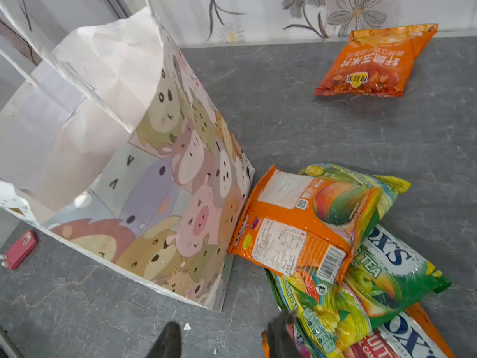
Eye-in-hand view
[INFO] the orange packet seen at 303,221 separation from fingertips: 21.9 centimeters
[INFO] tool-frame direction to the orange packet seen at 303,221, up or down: down
